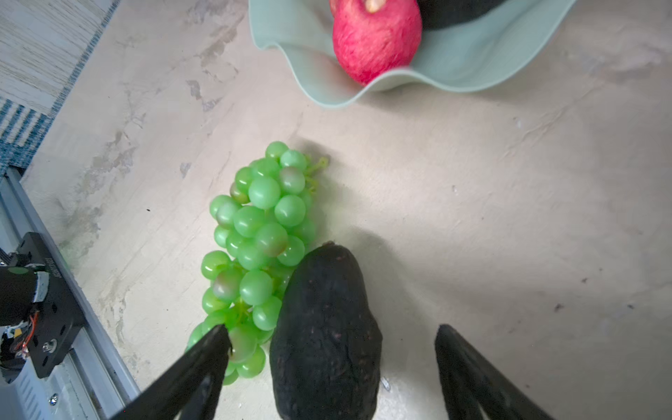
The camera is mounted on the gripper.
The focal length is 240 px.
- range delta the spot at pixel column 566, row 46 minus the spot at pixel column 594, row 349: 3.1 cm
- depth to the spot at pixel column 402, row 237: 15.7 cm
- camera depth of the spot at pixel column 526, row 334: 12.3 cm
- the spot at pixel column 151, row 101 camera depth: 30.8 cm
- larger camera distance the spot at pixel column 557, row 329 or the spot at pixel column 174, row 138: the spot at pixel column 174, row 138
- the spot at pixel column 151, row 101 / the spot at pixel column 557, row 329 distance: 43.9 cm
